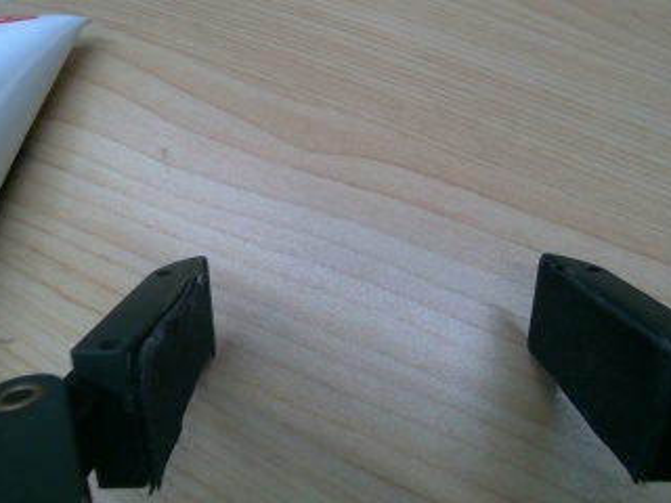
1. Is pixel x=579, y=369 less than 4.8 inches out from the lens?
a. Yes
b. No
a. Yes
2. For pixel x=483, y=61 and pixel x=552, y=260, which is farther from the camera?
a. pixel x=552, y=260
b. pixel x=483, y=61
b. pixel x=483, y=61
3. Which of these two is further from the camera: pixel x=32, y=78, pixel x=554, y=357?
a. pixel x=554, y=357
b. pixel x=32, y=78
b. pixel x=32, y=78
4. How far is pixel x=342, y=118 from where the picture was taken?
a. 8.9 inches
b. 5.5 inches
b. 5.5 inches
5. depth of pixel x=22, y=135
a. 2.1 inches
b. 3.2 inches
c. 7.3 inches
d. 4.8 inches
d. 4.8 inches
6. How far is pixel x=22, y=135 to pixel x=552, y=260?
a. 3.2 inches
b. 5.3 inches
b. 5.3 inches
